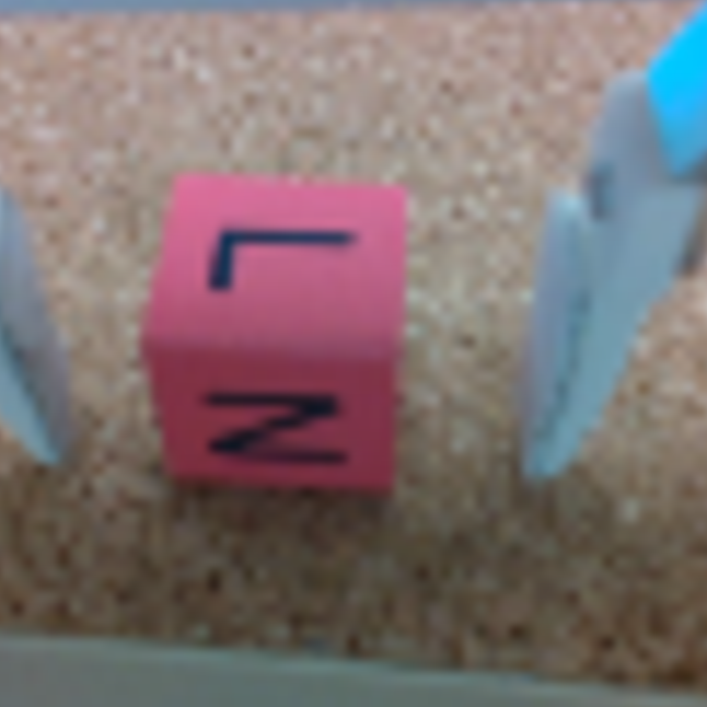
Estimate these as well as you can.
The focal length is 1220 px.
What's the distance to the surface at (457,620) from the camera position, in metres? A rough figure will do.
roughly 0.18 metres
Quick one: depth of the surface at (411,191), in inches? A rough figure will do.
roughly 9 inches
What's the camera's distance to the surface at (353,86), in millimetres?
roughly 260 millimetres
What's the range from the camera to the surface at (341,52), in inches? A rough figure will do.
roughly 11 inches
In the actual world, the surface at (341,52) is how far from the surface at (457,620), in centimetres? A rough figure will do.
roughly 14 centimetres
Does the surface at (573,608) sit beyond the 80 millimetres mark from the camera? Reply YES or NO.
YES
